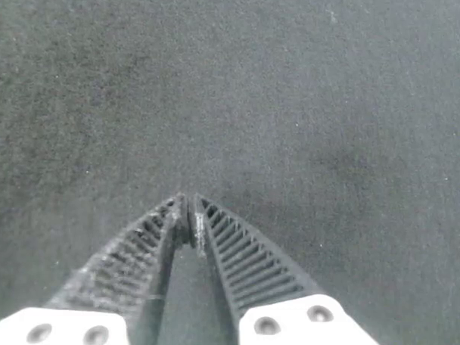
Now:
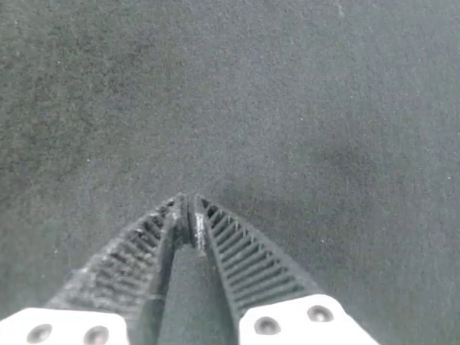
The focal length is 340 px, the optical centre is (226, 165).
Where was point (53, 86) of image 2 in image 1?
[51, 100]
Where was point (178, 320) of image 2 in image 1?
[179, 328]
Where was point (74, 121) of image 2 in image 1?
[73, 134]
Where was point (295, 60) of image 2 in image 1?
[289, 67]
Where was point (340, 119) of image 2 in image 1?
[335, 123]
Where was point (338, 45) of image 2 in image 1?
[331, 51]
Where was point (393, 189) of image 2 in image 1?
[390, 192]
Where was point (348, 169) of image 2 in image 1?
[344, 173]
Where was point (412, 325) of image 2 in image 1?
[413, 327]
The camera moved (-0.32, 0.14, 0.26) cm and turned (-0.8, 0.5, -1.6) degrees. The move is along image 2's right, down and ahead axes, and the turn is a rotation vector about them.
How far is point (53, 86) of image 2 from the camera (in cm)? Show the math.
Same point in image 1: (51, 100)
Lens distortion: small
With the camera's turn undone = (51, 100) rotated by (0.8, -0.5, 1.6) degrees = (49, 90)
Disparity in x = 49 - 53 = -4 px, too small to triangulate
Depth by eye ~ 17.2 cm
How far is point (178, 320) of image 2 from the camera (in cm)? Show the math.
Same point in image 1: (179, 328)
Lens distortion: small
With the camera's turn undone = (179, 328) rotated by (0.8, -0.5, 1.6) degrees = (172, 321)
Disparity in x = 172 - 178 = -6 px, too small to triangulate
Depth by eye ~ 15.5 cm
